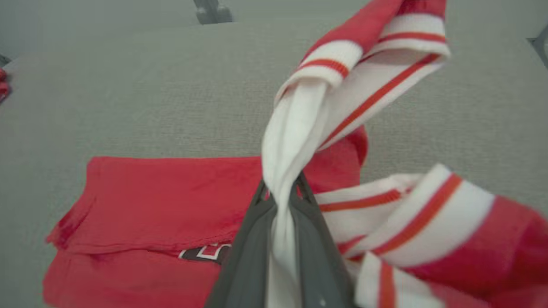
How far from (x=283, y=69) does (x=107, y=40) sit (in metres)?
0.361

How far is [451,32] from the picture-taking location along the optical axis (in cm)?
27.2

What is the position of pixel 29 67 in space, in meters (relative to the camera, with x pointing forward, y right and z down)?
(0.412, -0.491, -0.174)

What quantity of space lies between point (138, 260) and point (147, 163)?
0.095 meters

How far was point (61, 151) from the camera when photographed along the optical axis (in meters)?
0.273

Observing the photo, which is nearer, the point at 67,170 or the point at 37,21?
the point at 67,170

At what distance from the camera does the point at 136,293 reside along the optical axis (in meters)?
0.175

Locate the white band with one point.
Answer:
[287, 150]

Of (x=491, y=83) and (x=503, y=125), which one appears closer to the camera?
(x=503, y=125)

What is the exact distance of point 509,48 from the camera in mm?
253

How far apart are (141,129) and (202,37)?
0.181 meters

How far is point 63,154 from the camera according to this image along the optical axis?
0.882ft

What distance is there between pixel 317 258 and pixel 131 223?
21.0cm

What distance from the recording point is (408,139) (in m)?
0.208

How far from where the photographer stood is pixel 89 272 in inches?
7.38

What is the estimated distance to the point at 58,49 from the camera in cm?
42.1

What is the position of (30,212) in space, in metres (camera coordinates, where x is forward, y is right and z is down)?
(0.243, -0.287, 0.069)

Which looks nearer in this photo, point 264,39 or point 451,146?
point 451,146
